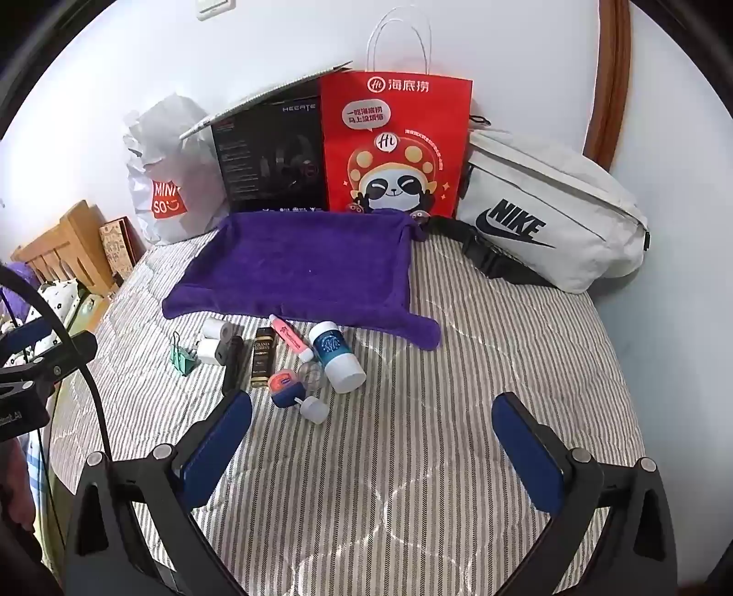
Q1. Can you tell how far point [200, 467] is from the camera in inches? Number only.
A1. 2.5

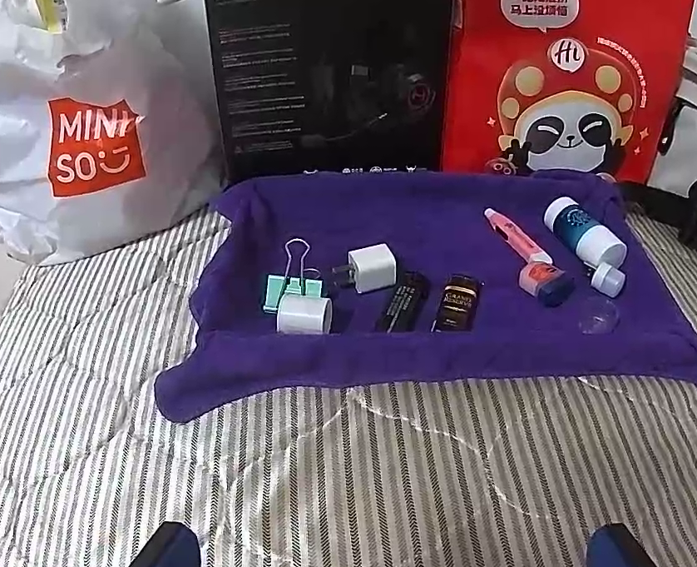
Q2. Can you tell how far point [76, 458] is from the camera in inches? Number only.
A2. 11.4

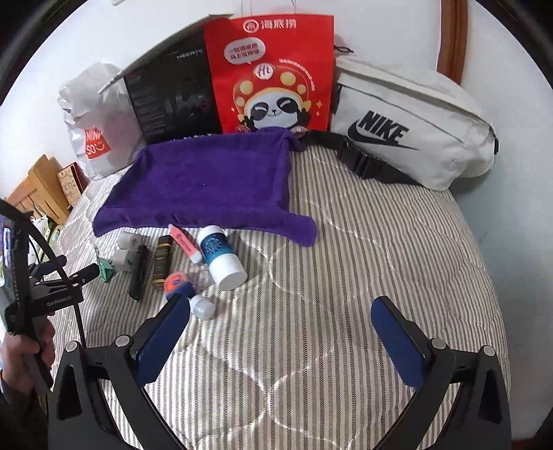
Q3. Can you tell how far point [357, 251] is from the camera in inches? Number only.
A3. 10.1

